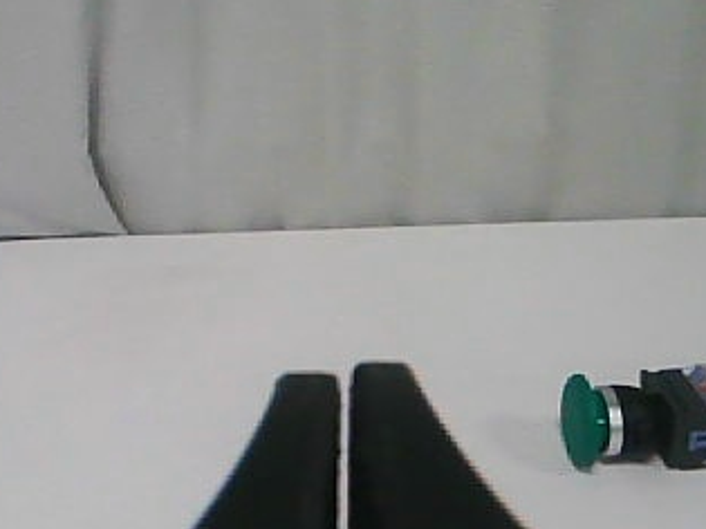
**Question:** What distance separates the point at <93, 110> from the camera?
[1] 3188 mm
[2] 662 mm
[3] 1453 mm
**Answer:** 2

**Question:** Assess if the point at <276, 265> is at a larger distance from the camera than the point at <673, 453>.
[1] Yes
[2] No
**Answer:** 1

**Question:** What's the depth of the point at <400, 70> in this frame?
[1] 649 mm
[2] 1186 mm
[3] 2168 mm
[4] 3964 mm
**Answer:** 1

**Question:** Tell me how far into the scene the point at <417, 84> sits, measured from the camera.
[1] 1081 mm
[2] 239 mm
[3] 395 mm
[4] 654 mm
**Answer:** 4

**Question:** How far is the point at <276, 265> located from the point at <417, 84>?
[1] 203 mm
[2] 94 mm
[3] 139 mm
[4] 298 mm
**Answer:** 3

**Question:** Along the viewing direction, how far away is the point at <388, 252>?
[1] 80 mm
[2] 162 mm
[3] 330 mm
[4] 672 mm
**Answer:** 4

